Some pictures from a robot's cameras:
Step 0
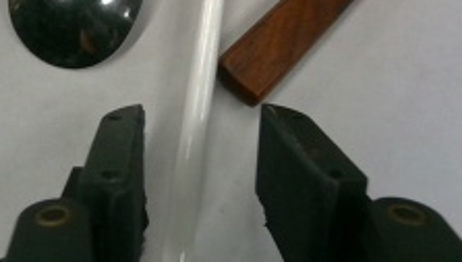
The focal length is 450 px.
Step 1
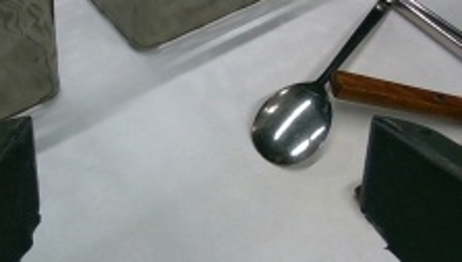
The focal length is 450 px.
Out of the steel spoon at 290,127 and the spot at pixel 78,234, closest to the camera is the spot at pixel 78,234.
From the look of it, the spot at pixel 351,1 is 337 mm from the camera.
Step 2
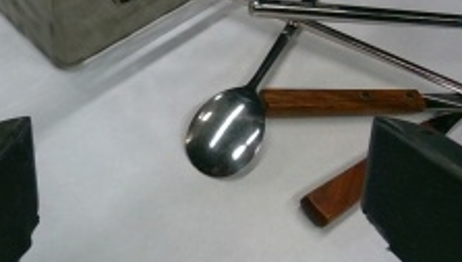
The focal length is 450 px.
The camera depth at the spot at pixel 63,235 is 189 mm.
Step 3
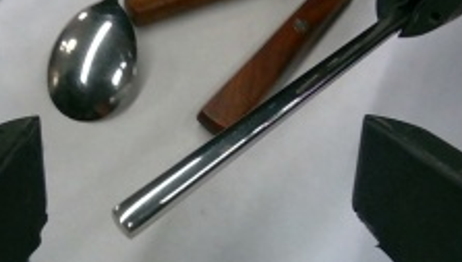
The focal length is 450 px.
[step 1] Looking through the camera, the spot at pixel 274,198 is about 225 mm away.
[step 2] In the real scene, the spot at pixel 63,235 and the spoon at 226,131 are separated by 93 mm, point to point.
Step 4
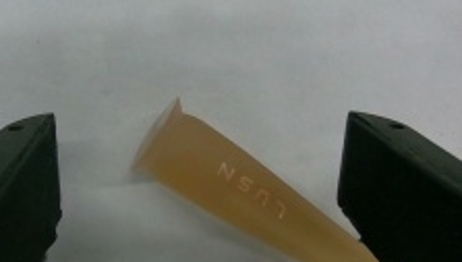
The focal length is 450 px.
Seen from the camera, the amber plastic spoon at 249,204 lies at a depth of 119 mm.
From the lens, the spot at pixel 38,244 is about 77 mm away.
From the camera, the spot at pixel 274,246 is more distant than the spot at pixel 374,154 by 31 mm.
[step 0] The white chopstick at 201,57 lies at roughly 126 mm from the camera.
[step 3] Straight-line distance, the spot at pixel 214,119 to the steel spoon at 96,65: 53 mm.
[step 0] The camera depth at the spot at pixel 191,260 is 122 mm.
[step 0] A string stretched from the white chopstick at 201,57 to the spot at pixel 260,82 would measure 18 mm.
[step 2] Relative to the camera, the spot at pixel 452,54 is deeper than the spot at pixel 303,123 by 68 mm.
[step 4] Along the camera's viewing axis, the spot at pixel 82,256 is 109 mm out.
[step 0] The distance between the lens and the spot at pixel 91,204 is 68 mm.
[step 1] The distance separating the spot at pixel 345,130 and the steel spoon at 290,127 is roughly 36 mm.
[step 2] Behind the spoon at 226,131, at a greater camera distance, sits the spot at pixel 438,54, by 92 mm.
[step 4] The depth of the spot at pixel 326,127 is 131 mm.
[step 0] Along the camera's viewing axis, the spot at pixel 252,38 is 124 mm out.
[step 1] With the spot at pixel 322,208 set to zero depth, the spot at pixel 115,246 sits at -36 mm.
